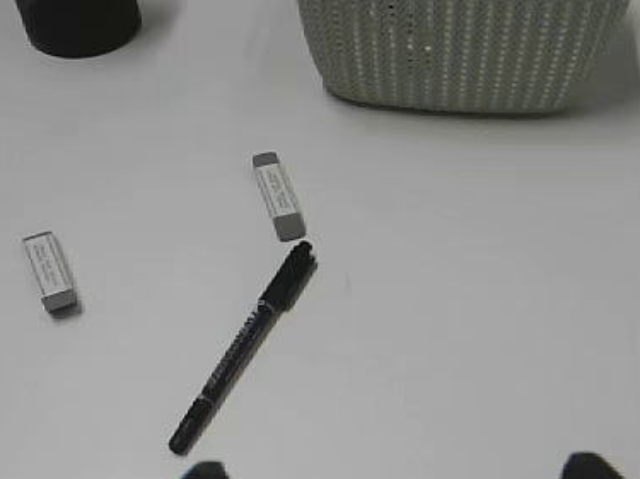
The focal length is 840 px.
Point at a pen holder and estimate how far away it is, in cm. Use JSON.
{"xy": [74, 7], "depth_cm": 51.4}
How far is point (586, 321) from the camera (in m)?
0.417
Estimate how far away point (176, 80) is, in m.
0.524
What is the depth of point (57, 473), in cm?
36.1
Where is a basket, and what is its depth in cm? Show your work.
Position in the image: (458, 43)
Edge pixels: (308, 44), (606, 44)
Span in the image = 606 − 308 = 298 px
Actual span ≈ 17.1 cm
Depth = focal length × actual span / span in the image = 840 × 17.1 / 298 = 48.2 cm
